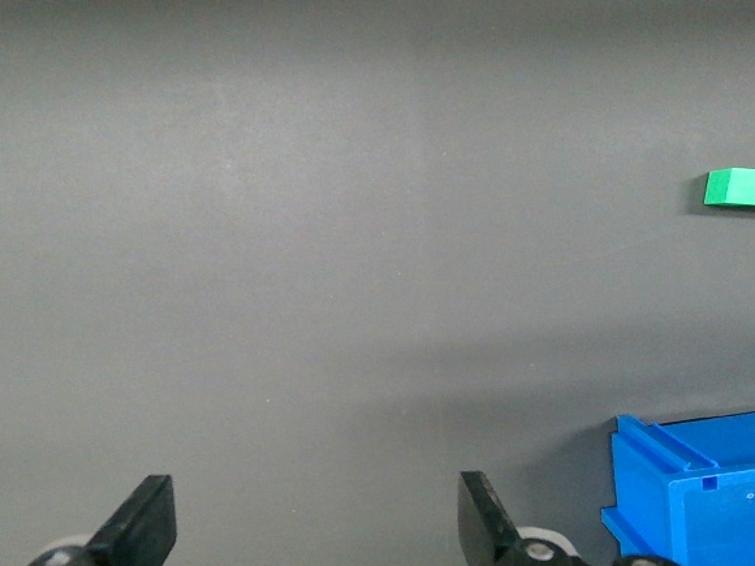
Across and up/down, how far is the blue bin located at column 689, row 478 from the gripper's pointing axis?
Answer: Right: 31.1 cm, down: 10.4 cm
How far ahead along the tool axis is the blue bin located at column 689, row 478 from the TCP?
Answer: 27.2 cm
